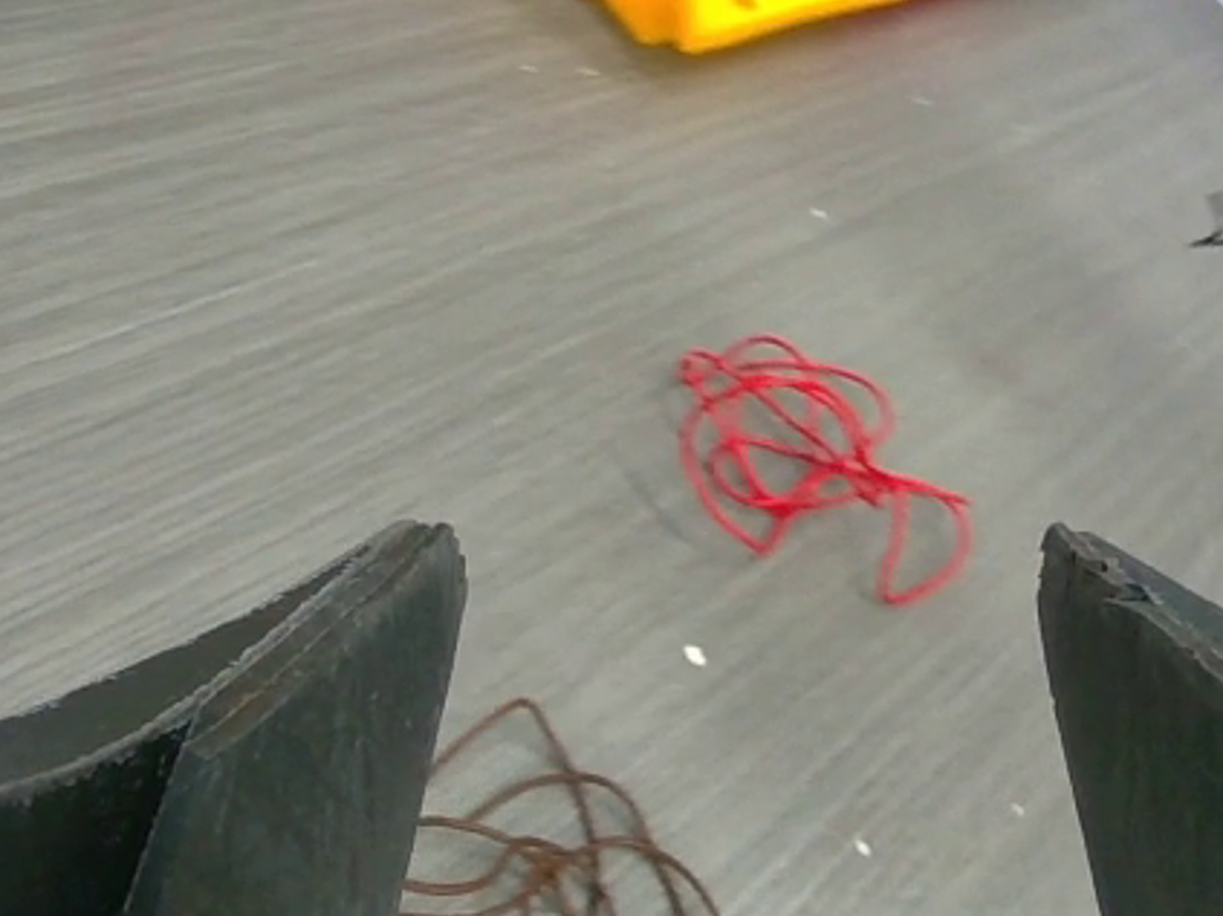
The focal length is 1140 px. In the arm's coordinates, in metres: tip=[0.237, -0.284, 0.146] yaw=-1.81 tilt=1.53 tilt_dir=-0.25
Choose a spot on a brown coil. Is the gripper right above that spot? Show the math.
Brown coil: at (556, 900)
Spot straight below the gripper: (520, 838)
Offset right in the image: about 0.010 m
Offset up in the image: about -0.011 m
Image right, in the arm's axes = (cos(yaw), sin(yaw)) = (cos(-1.81), sin(-1.81)) = (-0.237, -0.972)
Image up, in the arm's axes = (-sin(yaw), cos(yaw)) = (0.972, -0.237)
Move = offset right * image right + offset up * image up = 0.010 * (-0.237, -0.972) + (-0.011) * (0.972, -0.237) = (-0.013, -0.007) m
Goal = tip + move = (0.237, -0.284) + (-0.013, -0.007) = (0.224, -0.291) m
Length of the move = sqrt((-0.013)^2 + (-0.007)^2) = 0.015 m
Lined up (within 0.02 m)? 0.015 < 0.02, so yes
